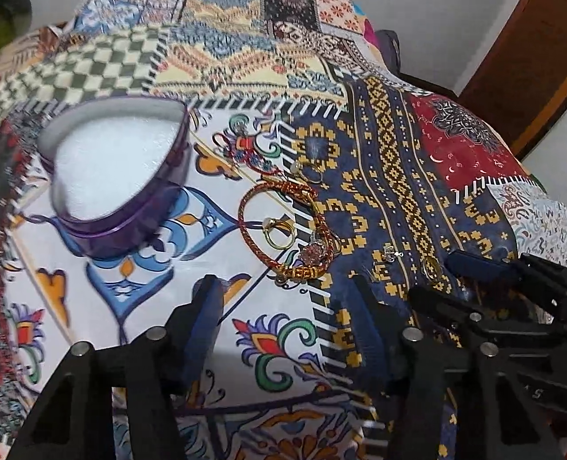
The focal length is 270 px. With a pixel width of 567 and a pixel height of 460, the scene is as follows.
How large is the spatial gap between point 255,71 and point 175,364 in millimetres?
218

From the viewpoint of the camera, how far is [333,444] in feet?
0.296

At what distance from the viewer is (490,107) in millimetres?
1377

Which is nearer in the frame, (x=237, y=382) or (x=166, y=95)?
(x=237, y=382)

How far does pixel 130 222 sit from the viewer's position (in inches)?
4.48

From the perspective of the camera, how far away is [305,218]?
0.170m

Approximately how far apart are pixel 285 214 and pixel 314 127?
8.4 cm

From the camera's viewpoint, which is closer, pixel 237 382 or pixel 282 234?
pixel 237 382

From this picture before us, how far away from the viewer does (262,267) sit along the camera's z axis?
0.145m

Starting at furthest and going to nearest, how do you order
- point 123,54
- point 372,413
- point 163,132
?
point 123,54 → point 163,132 → point 372,413

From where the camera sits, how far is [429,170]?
23.3 cm

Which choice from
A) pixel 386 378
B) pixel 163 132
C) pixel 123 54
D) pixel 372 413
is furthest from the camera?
pixel 123 54

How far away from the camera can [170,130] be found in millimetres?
142

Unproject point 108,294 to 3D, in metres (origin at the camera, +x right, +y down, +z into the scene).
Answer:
(-0.082, 0.031, 0.106)

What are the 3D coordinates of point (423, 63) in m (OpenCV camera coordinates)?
(1.006, -1.172, 1.482)

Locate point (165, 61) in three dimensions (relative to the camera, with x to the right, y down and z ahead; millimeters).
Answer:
(-105, -147, 190)

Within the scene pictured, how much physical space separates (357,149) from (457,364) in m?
0.190

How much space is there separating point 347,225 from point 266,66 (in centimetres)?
15.5

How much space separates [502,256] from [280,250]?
0.574ft

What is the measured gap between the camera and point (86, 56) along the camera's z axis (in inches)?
6.14

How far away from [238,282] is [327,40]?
1.907 feet

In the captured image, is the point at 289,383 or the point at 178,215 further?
the point at 178,215

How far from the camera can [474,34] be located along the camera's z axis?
1.200 meters
